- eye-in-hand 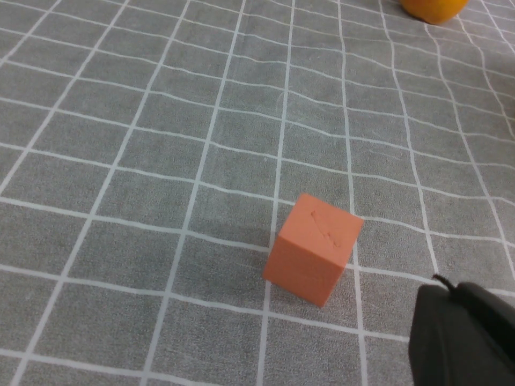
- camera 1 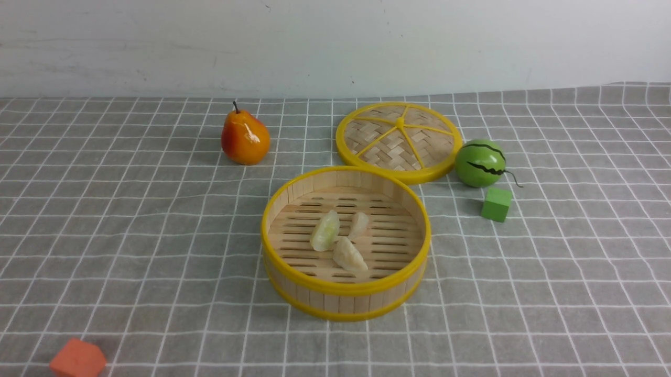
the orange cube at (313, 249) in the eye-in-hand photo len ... 4.8 centimeters
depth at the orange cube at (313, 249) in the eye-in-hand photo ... 22.3 centimeters
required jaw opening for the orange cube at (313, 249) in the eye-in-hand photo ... 3.4 centimeters
